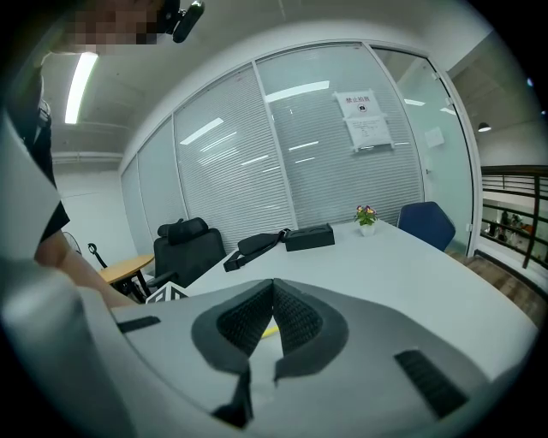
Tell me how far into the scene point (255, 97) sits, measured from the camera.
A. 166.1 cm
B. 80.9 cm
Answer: B
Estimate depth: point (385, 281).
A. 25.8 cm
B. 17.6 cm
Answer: A
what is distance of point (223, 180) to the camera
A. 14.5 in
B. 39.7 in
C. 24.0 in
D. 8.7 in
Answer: B
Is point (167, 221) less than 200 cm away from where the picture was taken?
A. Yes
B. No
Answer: A
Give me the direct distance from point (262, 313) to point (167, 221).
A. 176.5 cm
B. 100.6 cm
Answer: A
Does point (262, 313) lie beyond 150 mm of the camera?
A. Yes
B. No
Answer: B
